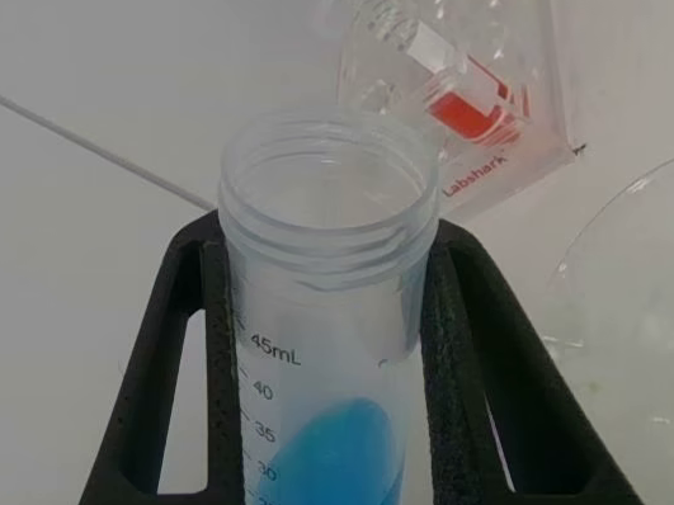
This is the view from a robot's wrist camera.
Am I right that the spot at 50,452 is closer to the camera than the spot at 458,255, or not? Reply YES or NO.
NO.
